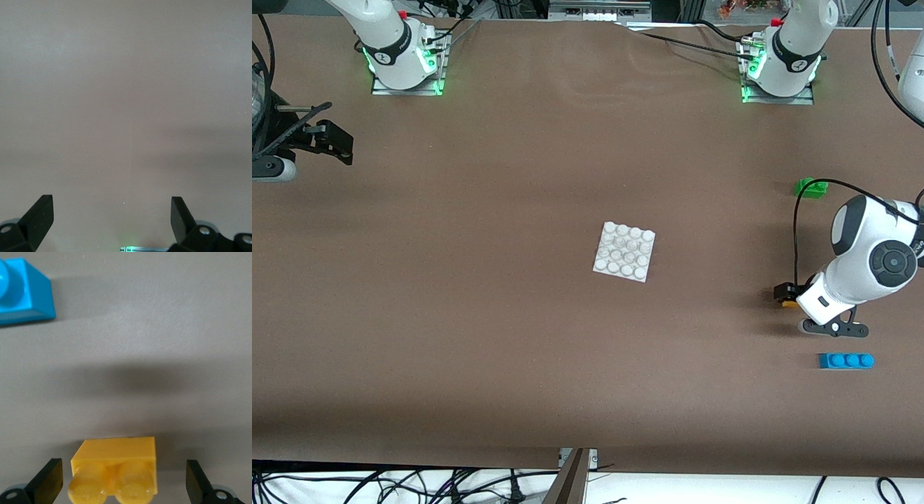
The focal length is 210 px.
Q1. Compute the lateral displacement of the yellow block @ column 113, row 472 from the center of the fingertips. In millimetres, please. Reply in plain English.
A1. To be in line with the yellow block @ column 113, row 472, the fingertips should slide 8 mm to the left.

